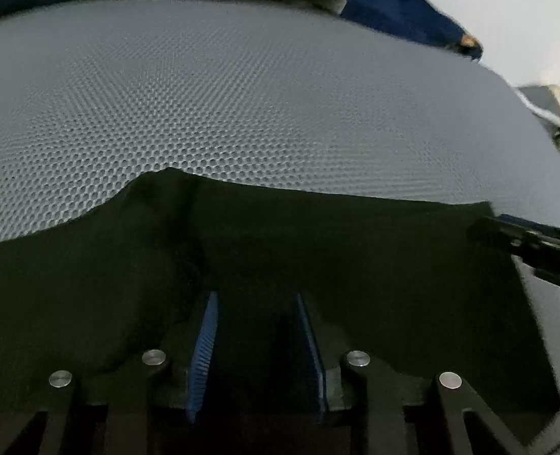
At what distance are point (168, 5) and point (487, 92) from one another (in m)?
0.527

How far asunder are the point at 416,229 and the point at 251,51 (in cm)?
22.4

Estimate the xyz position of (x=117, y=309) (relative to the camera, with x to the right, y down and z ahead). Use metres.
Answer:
(-0.068, 0.036, 0.118)

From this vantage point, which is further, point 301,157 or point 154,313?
point 301,157

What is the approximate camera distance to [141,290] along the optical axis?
0.124m

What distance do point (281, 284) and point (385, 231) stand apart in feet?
0.252

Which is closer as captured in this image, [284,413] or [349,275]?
[284,413]

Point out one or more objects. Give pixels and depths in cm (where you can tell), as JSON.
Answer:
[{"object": "black pants", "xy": [201, 268], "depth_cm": 14.4}, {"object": "grey mesh mattress", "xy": [201, 91]}]

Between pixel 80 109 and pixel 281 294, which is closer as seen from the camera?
pixel 281 294

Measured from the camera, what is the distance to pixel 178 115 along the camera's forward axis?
0.205 m

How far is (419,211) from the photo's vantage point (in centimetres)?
20.7

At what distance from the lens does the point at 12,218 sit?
13.5 cm

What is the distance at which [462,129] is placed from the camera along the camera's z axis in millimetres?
318

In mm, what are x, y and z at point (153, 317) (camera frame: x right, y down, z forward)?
(-53, 39, 123)

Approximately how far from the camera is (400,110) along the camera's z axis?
29.0 cm

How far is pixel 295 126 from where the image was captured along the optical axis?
23.0 cm

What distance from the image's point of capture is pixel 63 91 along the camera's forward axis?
19.0 cm

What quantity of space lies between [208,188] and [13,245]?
0.372 feet
